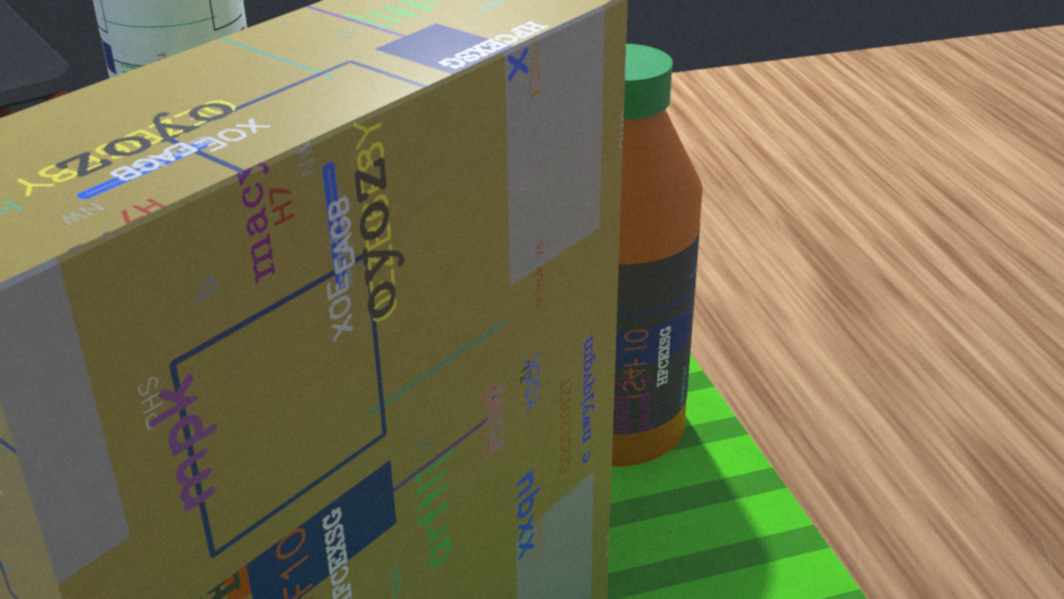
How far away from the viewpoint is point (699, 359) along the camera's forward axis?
49.6cm

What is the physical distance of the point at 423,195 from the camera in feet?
0.80

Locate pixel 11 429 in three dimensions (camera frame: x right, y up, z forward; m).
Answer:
(-0.080, -0.020, 0.186)

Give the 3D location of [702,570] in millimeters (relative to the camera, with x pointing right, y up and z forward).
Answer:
(56, -88, 396)

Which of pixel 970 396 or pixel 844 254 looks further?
pixel 844 254

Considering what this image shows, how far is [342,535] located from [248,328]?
6.4 centimetres

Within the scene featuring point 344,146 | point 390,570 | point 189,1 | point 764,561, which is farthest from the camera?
point 189,1

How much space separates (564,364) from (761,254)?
0.27 metres

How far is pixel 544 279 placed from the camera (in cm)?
29.1

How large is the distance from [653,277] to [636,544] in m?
0.09

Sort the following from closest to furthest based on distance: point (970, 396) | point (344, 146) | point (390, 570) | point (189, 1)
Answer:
point (344, 146)
point (390, 570)
point (970, 396)
point (189, 1)

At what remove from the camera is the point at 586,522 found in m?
0.35

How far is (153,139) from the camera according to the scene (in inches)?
8.52

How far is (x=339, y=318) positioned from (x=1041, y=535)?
282mm

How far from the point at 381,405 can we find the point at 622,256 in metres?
0.15

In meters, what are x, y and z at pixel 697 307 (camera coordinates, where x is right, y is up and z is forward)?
(0.072, -0.003, 0.528)

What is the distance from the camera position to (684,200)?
0.39 metres

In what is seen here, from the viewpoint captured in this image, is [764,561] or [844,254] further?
[844,254]

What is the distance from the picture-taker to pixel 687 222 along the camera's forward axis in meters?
0.40

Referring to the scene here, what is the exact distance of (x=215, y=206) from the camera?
20.3 cm

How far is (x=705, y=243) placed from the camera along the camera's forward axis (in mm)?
574

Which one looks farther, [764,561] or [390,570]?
[764,561]

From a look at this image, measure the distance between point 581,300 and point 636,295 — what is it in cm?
9.4
